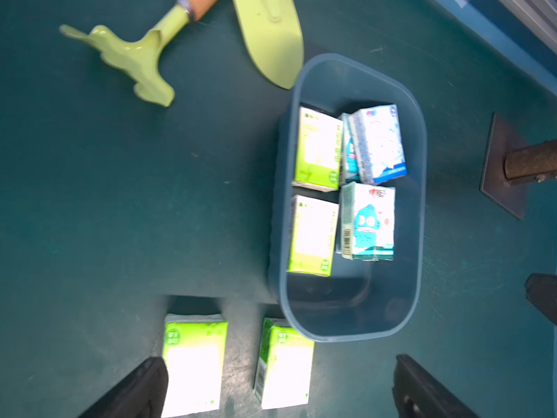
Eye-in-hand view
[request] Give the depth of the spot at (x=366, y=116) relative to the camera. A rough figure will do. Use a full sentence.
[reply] In camera coordinates, the spot at (x=366, y=116) has a depth of 24 cm.
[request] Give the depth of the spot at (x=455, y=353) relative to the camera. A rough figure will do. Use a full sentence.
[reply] In camera coordinates, the spot at (x=455, y=353) has a depth of 35 cm.
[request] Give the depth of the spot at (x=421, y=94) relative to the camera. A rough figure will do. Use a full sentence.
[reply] In camera coordinates, the spot at (x=421, y=94) has a depth of 35 cm.
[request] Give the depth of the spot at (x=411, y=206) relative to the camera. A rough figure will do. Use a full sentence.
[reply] In camera coordinates, the spot at (x=411, y=206) has a depth of 25 cm.
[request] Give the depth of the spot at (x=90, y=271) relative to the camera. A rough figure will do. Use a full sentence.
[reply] In camera coordinates, the spot at (x=90, y=271) has a depth of 19 cm.
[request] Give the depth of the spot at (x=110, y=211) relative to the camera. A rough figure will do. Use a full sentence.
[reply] In camera coordinates, the spot at (x=110, y=211) has a depth of 20 cm.
